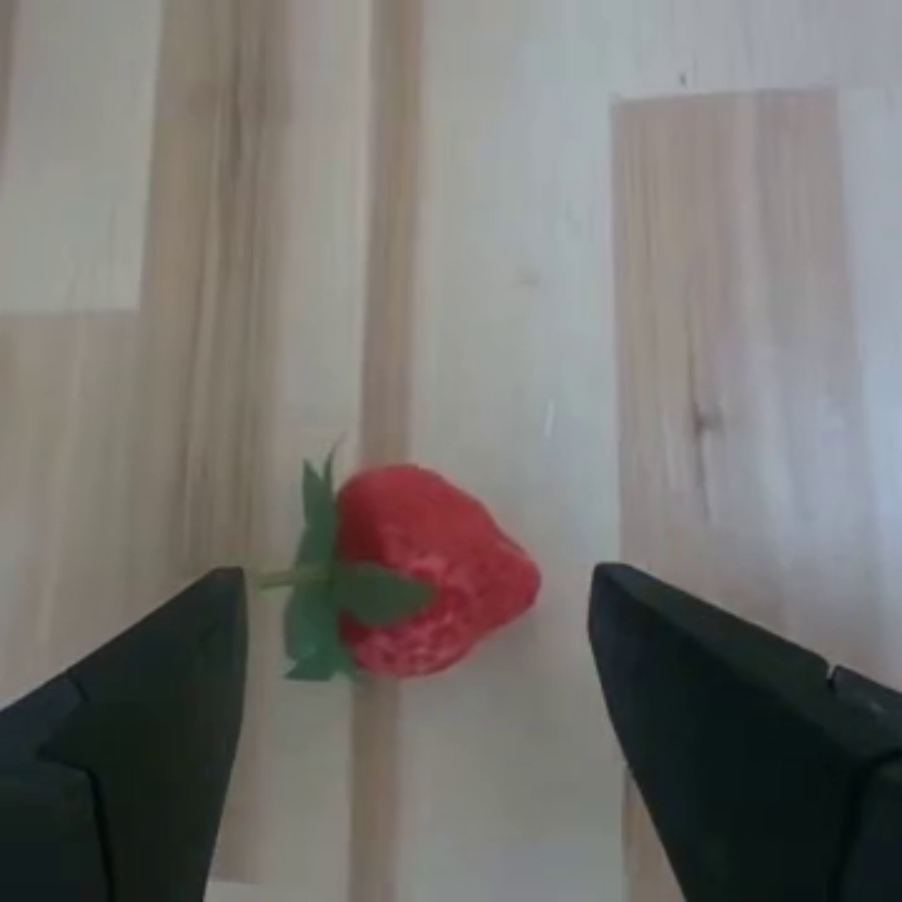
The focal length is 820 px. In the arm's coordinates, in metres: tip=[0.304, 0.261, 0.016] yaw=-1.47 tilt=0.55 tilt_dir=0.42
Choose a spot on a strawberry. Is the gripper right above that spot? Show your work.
Strawberry: pixel (414, 602)
Going straight down, the gripper lands at: (425, 594)
Offset right in the picture ≈ -0.002 m
Offset up in the picture ≈ -0.002 m
Picture right, in the arm's axes = (cos(yaw), sin(yaw)) = (cos(-1.47), sin(-1.47)) = (0.101, -0.995)
Picture up, in the arm's axes = (-sin(yaw), cos(yaw)) = (0.995, 0.101)
Move = offset right * picture right + offset up * picture up = -0.002 * (0.101, -0.995) + (-0.002) * (0.995, 0.101) = (-0.002, 0.002) m
Target = tip + move = (0.304, 0.261) + (-0.002, 0.002) = (0.302, 0.263) m
Length of the move = sqrt((-0.002)^2 + 0.002^2) = 0.003 m
Lined up (within 0.02 m)? 0.003 < 0.02, so yes
